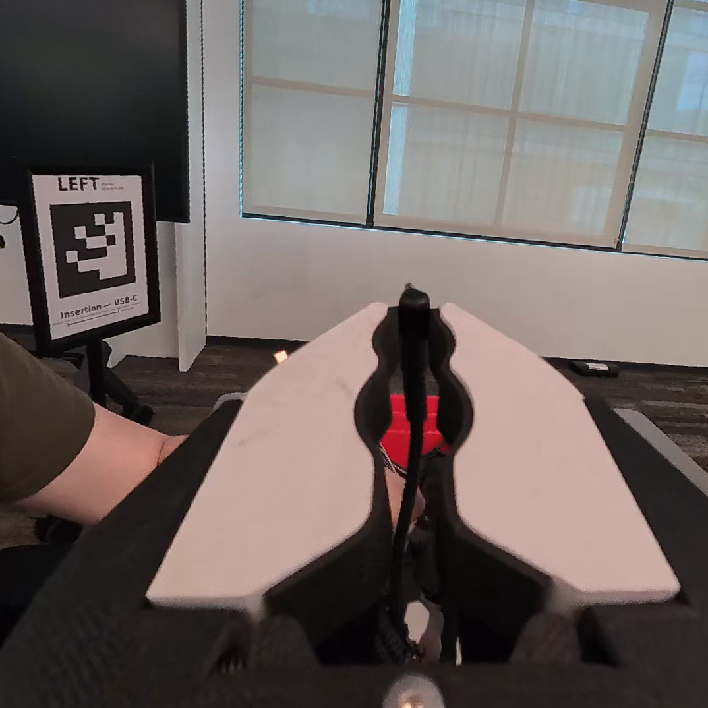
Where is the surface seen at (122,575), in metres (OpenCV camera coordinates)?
(-0.028, 0.027, 0.072)

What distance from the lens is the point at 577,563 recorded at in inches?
2.55

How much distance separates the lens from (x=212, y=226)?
2.994m

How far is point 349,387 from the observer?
0.099 m

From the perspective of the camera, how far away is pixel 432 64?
2785mm

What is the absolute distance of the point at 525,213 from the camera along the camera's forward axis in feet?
9.961

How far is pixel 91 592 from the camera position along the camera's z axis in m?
0.070

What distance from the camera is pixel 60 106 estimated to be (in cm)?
146.5

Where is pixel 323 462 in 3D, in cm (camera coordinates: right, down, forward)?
(-0.4, 1.7, 8.4)

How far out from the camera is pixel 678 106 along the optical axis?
2.815 m

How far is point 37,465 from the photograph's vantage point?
1.688 ft

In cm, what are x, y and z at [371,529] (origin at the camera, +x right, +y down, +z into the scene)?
(0.3, 2.4, 7.3)

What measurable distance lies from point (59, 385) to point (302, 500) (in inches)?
21.00
